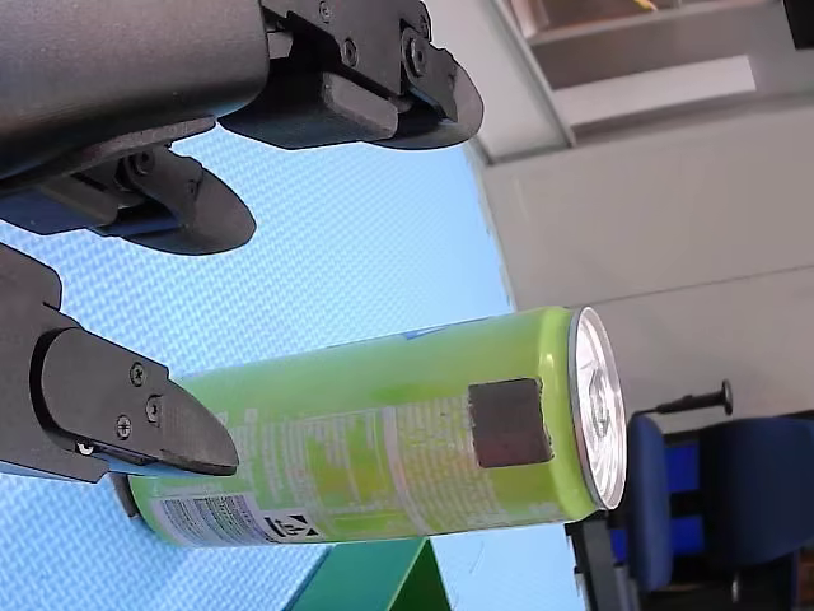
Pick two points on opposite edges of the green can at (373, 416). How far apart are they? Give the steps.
Physical span ≈ 5.2 cm
Endpoints: (365, 341), (387, 537)
Apparent span = √((387 − 365)² + (537 − 341)²) = 197 px
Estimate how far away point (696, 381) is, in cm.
238.0
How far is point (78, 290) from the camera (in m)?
0.247
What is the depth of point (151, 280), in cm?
28.0
